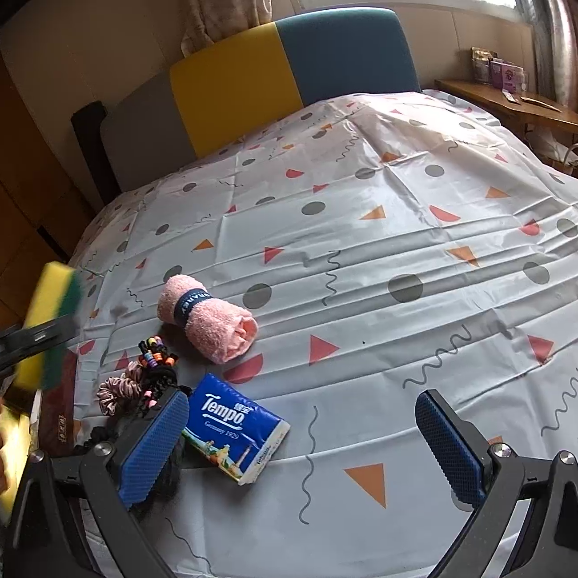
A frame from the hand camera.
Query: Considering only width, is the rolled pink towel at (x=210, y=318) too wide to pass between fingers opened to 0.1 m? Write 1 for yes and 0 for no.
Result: 0
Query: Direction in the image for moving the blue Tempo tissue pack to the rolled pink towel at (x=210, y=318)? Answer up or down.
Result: Up.
